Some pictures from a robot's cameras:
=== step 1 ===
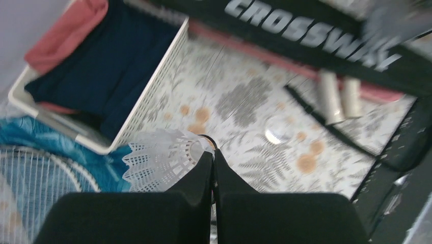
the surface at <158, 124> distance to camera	459 millimetres
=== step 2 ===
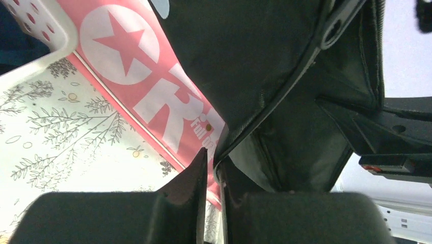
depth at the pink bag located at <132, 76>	267 millimetres
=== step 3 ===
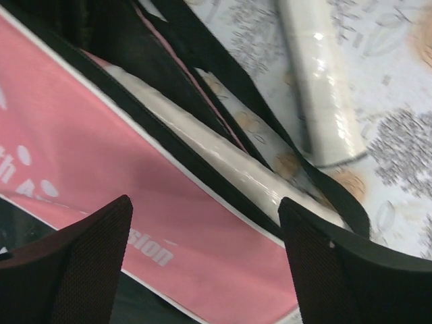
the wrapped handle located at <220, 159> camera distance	163 millimetres
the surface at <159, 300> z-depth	217 millimetres
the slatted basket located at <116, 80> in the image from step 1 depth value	407 millimetres
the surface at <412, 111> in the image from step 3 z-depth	170 millimetres
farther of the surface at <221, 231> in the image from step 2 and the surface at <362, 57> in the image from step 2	the surface at <221, 231> in the image from step 2
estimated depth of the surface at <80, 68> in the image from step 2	232 millimetres
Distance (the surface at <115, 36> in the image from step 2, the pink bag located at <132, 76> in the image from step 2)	49 millimetres
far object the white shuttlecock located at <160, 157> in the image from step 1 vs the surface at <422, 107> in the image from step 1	the surface at <422, 107> in the image from step 1
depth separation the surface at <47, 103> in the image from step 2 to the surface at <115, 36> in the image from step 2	38 millimetres
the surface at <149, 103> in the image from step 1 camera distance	448 millimetres
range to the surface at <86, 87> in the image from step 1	406 millimetres
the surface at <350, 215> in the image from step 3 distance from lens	187 millimetres
